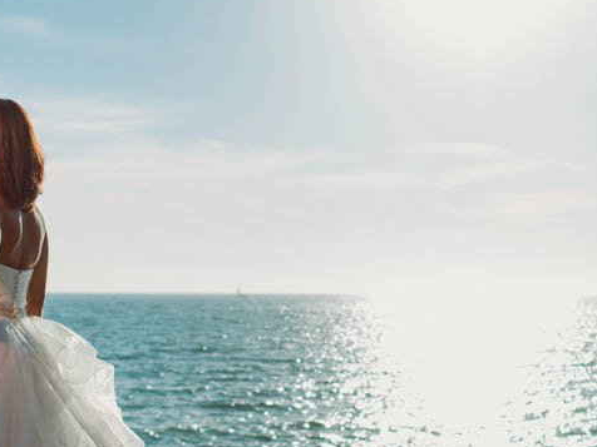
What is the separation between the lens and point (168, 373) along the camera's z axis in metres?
47.8

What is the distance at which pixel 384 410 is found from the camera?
4109 cm

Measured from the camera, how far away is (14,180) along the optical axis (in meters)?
4.78

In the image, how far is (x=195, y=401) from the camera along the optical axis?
37059 millimetres

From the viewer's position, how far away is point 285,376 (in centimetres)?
5145

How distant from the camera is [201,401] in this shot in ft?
122

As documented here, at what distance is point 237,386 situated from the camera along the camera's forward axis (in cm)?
4364

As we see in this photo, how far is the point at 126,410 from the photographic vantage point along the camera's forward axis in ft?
110

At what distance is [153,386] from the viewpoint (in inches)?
1638
